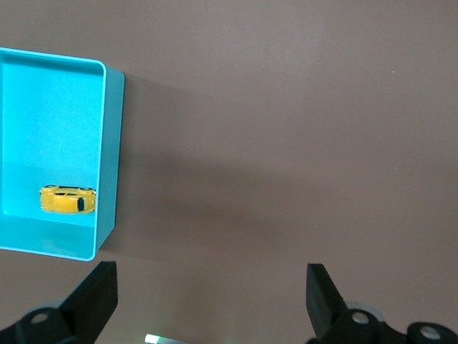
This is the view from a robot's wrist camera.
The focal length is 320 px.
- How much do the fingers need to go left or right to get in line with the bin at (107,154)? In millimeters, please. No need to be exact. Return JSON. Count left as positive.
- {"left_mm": 194}
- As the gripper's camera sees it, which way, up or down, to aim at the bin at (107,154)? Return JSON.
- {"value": "up"}
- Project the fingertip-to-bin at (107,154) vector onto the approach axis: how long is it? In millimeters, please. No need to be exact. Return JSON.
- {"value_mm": 359}
